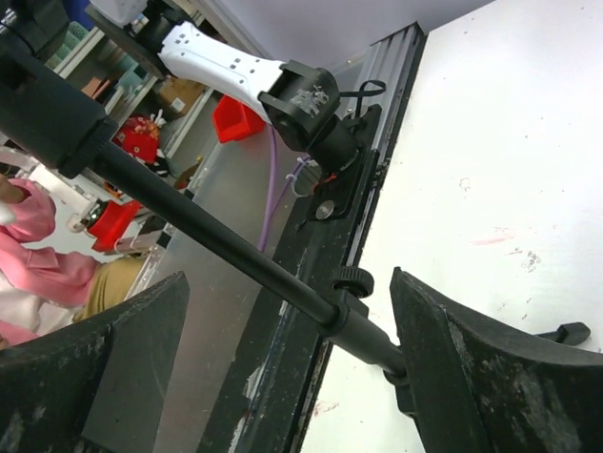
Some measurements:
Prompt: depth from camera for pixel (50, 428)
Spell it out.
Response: Seven centimetres

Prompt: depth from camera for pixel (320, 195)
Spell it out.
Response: Fifty-two centimetres

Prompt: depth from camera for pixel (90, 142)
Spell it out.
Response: Ten centimetres

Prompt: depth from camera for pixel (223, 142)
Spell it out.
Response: Eighty-six centimetres

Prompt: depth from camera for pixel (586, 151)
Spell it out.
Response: Thirty-one centimetres

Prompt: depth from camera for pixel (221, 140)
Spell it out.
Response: Eighty-six centimetres

